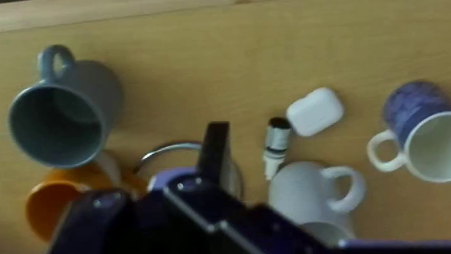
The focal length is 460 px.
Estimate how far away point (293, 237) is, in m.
0.089
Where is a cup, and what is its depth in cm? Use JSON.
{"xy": [48, 203], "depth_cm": 50.3}
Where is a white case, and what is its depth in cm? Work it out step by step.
Position in the image: (315, 111)
Opposite edges: (291, 126), (339, 98)
Span in the image = sqrt((339 - 291)^2 + (126 - 98)^2) = 56 px
Real span: about 6.2 cm
Depth = focal length * real span / span in the image = 460 * 6.2 / 56 = 50.9 cm
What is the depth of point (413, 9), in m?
0.494
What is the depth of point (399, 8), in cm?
49.3
